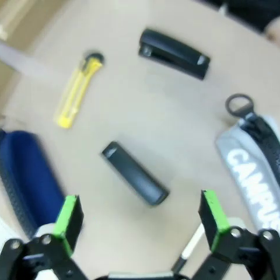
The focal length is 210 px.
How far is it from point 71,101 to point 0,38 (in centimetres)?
19.6

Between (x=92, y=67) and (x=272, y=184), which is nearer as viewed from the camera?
(x=272, y=184)

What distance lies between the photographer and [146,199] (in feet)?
0.929

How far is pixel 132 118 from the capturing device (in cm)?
34.9

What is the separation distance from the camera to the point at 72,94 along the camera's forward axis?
36.5cm

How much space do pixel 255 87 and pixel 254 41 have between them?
9.7cm

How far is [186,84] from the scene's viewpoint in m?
0.342

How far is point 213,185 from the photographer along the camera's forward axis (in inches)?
12.59

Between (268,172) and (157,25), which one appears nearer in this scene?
(268,172)

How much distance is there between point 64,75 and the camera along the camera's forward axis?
0.373 meters

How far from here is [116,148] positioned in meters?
0.310

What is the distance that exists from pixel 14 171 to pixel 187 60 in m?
0.315

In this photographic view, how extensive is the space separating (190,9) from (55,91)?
0.309m

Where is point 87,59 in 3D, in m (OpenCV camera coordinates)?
(-0.095, -0.147, 0.361)

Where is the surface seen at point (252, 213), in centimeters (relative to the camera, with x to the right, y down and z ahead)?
(18.8, 11.9, 30.4)

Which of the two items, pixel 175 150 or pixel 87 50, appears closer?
pixel 175 150

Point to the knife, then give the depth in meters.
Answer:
(76, 90), 0.365 meters

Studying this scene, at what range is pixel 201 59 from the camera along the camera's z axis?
30.8cm
